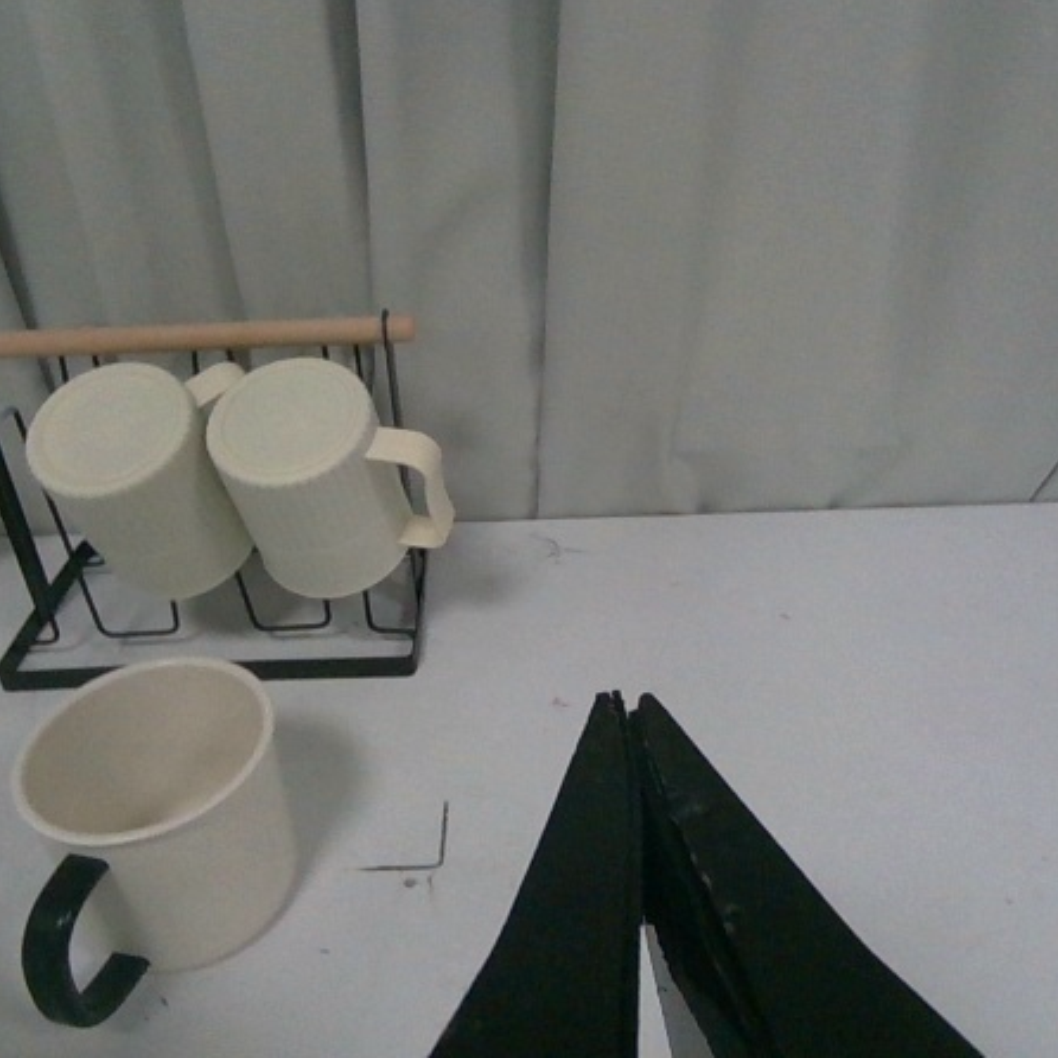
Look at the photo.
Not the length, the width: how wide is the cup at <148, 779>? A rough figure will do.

0.08 meters

